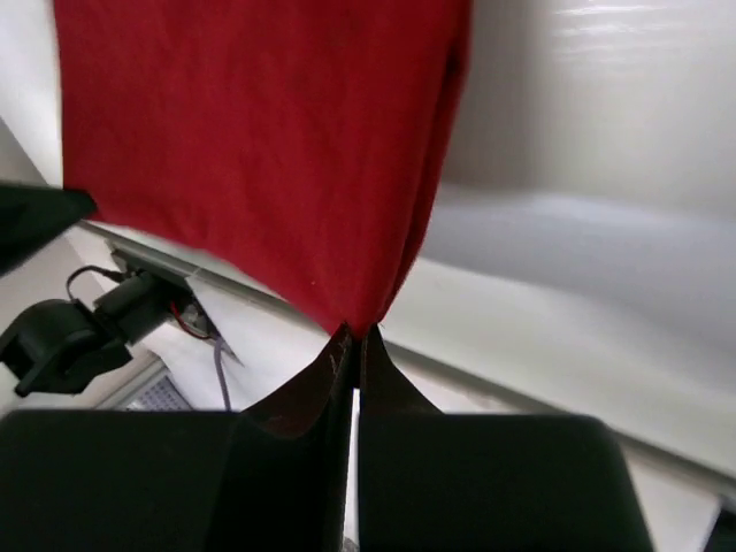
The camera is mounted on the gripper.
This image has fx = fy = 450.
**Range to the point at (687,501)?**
19.1 centimeters

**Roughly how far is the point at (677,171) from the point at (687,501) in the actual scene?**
15.2 centimeters

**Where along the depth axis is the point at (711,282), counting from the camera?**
13.6 centimeters

